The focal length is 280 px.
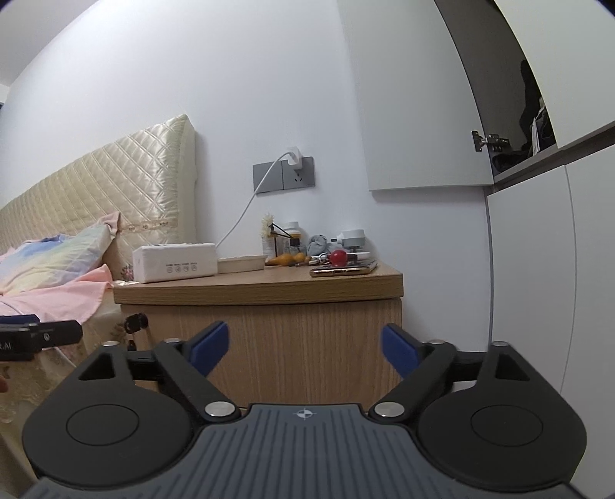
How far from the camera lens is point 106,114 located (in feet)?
2.877

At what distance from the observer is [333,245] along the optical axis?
2.263 feet

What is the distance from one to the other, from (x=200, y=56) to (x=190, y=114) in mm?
249

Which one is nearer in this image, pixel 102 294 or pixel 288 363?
pixel 288 363

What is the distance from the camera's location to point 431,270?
27.46 inches

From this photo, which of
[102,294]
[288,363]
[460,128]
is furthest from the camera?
[460,128]

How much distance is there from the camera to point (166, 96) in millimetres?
821

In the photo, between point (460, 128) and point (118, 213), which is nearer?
point (460, 128)

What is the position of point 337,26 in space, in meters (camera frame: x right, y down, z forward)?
(0.106, -0.743, 0.704)

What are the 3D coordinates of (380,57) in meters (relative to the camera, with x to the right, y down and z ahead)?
(0.220, -0.577, 0.668)

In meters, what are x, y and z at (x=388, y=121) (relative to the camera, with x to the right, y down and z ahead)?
(0.223, -0.358, 0.680)

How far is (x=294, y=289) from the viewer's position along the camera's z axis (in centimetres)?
30.6

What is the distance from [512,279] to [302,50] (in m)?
0.870

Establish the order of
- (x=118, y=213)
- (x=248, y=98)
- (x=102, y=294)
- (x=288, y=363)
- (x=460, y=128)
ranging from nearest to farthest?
(x=288, y=363) < (x=102, y=294) < (x=460, y=128) < (x=118, y=213) < (x=248, y=98)

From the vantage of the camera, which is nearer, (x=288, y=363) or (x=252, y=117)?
(x=288, y=363)

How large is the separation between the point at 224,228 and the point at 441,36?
90.3 cm

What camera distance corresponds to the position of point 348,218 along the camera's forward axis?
735 mm

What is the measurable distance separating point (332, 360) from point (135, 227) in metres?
0.666

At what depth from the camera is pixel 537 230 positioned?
1.372ft

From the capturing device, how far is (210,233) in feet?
2.651

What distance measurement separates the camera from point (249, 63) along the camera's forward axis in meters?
0.764

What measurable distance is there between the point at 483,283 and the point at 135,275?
809 mm

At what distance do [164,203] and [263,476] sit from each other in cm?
78.3
